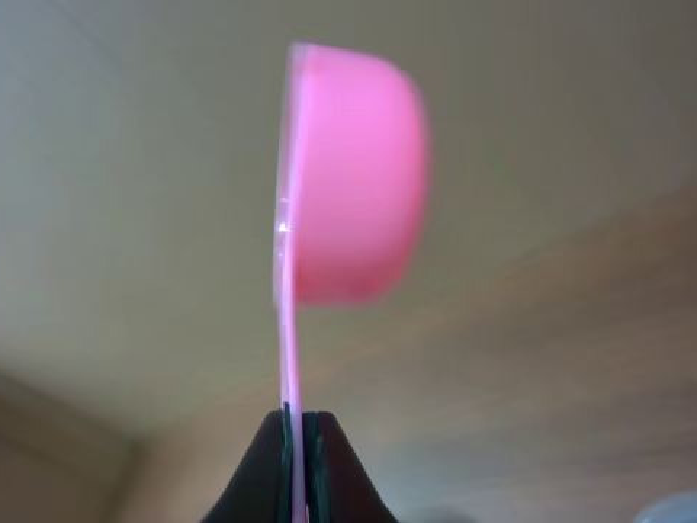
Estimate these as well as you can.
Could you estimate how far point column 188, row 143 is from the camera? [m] 0.479
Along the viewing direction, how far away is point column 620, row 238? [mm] 474
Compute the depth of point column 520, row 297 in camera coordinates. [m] 0.517
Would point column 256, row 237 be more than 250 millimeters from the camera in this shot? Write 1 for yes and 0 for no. 1
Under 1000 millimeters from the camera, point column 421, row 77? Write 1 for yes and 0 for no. 1
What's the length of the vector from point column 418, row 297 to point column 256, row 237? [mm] 219
